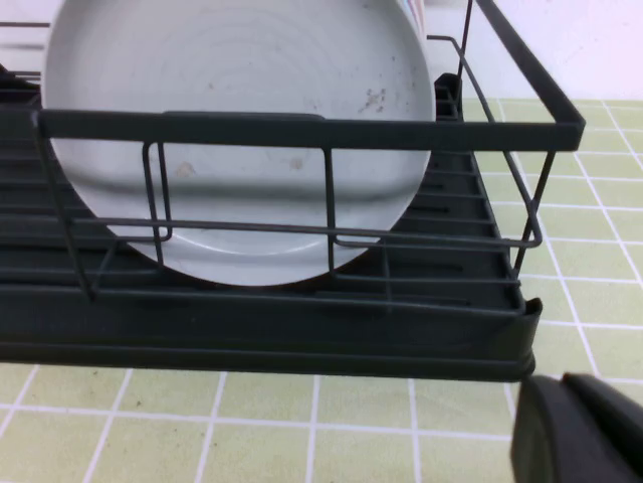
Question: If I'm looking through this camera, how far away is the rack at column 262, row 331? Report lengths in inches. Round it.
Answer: Depth: 12 inches.

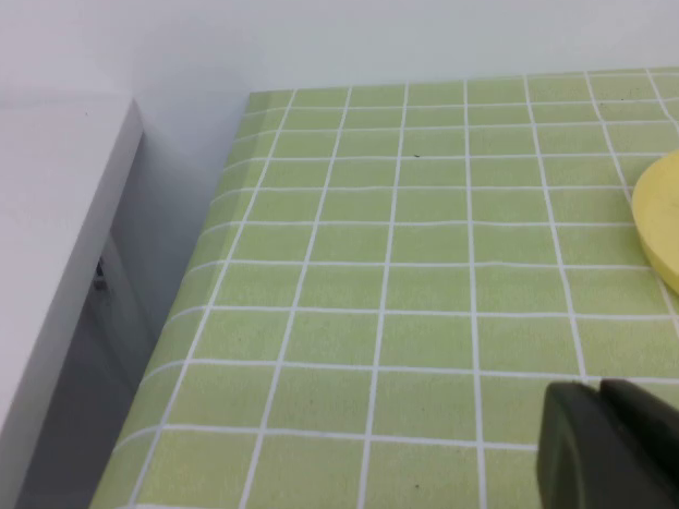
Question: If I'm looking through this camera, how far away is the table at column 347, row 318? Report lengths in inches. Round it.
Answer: Depth: 15 inches.

